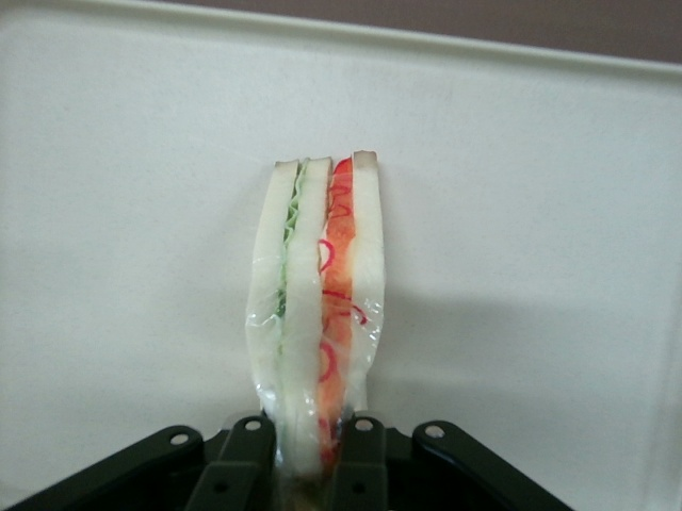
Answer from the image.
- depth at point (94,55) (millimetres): 193
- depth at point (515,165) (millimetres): 202
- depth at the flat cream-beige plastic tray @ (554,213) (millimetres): 205
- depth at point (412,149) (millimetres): 200
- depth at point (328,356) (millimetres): 128
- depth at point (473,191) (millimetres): 203
